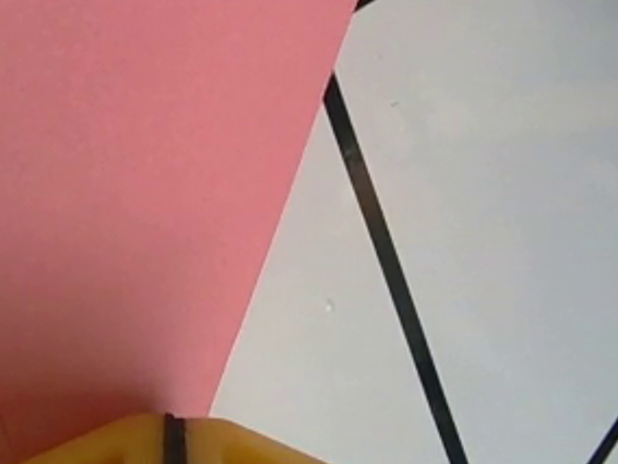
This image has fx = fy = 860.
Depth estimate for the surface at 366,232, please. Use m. 0.12 m
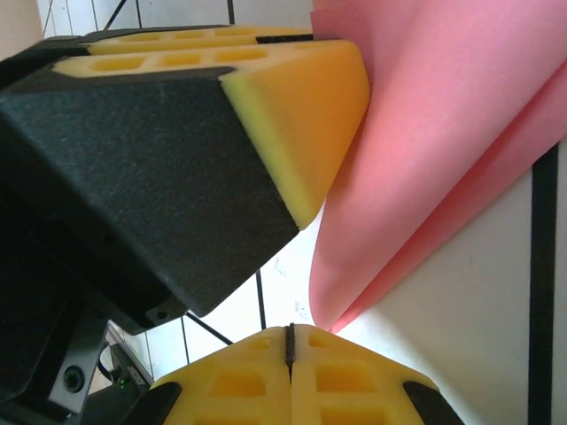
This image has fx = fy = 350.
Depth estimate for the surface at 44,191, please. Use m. 0.06 m
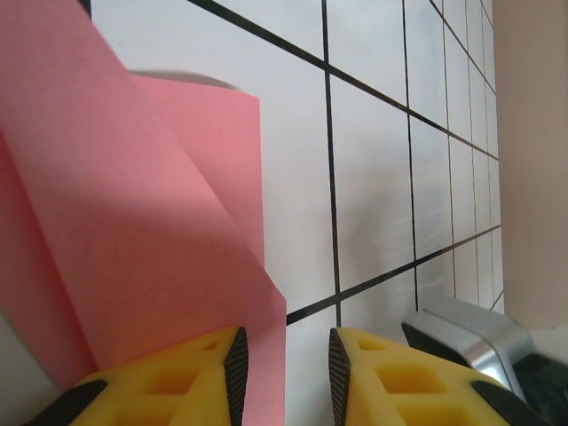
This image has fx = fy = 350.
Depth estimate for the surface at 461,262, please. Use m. 0.33 m
